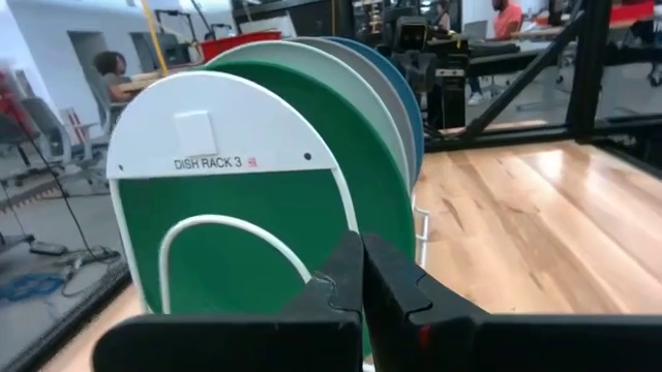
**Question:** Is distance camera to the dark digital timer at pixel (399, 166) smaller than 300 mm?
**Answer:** not in view

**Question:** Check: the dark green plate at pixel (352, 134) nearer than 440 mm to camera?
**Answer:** yes

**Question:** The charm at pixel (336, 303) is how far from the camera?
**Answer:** charm not found

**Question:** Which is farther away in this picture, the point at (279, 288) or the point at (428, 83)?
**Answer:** the point at (428, 83)

